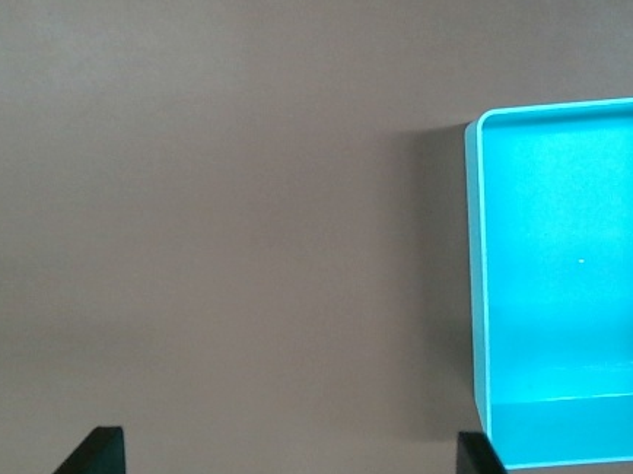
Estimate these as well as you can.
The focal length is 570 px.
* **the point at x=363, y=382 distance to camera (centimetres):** 56.2
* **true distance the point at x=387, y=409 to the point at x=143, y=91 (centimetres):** 38.4
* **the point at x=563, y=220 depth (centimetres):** 51.9
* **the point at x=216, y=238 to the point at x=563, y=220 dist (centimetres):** 32.6
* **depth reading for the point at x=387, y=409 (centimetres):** 56.7
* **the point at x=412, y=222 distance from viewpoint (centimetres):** 52.4
